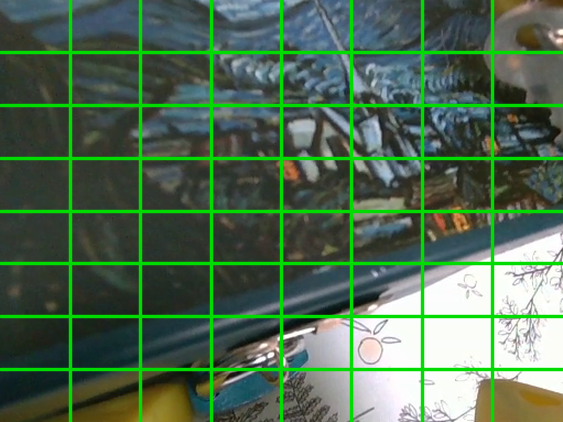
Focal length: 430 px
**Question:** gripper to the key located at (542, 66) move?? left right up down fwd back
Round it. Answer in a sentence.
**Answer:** The arm brings its fingertips to the key located at (542, 66) by translating the gripper 3 centimetres right, 7 centimetres up and 0 centimetres back.

